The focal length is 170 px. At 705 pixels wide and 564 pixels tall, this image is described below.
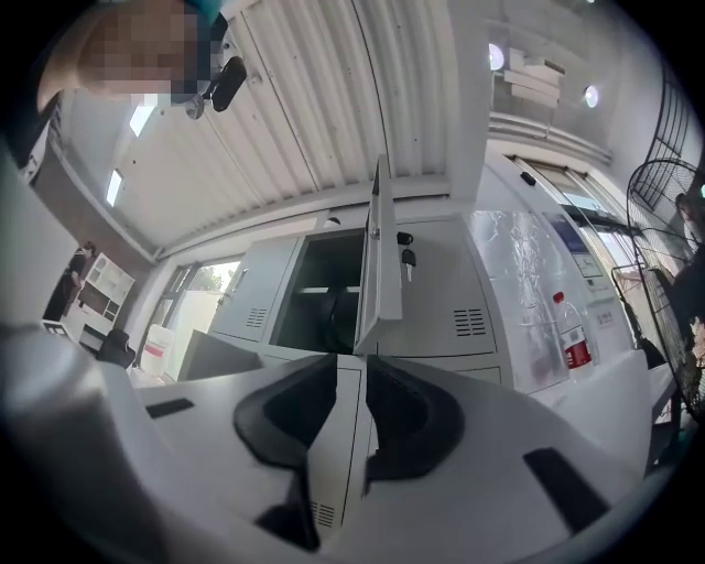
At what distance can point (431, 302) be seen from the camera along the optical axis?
371mm

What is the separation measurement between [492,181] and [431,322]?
187.6cm

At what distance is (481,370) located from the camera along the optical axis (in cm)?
25.8

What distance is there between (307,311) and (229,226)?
2.081m

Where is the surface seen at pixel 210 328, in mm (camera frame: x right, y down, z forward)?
(-527, 191, 499)

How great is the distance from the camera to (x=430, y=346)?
1.042 feet

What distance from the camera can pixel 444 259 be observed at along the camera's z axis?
0.425 metres

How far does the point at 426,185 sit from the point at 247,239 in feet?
6.649

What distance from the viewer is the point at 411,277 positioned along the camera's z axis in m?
0.423

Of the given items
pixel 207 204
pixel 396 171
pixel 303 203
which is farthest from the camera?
pixel 207 204

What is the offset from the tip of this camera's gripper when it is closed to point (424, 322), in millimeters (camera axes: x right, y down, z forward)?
(170, 47, 243)

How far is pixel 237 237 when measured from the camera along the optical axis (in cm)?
181.0

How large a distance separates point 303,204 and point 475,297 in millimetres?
1575

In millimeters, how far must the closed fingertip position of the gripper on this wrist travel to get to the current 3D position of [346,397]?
276

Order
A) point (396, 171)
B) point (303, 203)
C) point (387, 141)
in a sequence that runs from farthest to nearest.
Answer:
point (303, 203) → point (396, 171) → point (387, 141)

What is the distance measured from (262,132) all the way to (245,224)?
1048mm

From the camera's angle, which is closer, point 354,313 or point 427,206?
point 354,313

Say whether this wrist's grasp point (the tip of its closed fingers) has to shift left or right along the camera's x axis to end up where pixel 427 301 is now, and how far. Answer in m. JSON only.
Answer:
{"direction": "right", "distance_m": 0.188}

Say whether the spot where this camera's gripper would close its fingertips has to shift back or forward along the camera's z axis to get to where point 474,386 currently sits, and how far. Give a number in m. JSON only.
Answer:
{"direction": "back", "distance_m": 0.052}

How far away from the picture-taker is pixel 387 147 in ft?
3.770

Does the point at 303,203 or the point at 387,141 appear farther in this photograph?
the point at 303,203

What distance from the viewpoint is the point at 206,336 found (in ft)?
0.722

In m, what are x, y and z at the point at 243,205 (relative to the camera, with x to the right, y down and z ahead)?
(-1.323, -0.890, 1.744)

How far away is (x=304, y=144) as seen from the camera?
118.4 cm

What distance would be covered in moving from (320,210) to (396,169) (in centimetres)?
80.7

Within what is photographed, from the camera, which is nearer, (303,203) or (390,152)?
(390,152)

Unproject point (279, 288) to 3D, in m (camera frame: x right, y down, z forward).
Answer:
(-0.237, 0.034, 0.518)
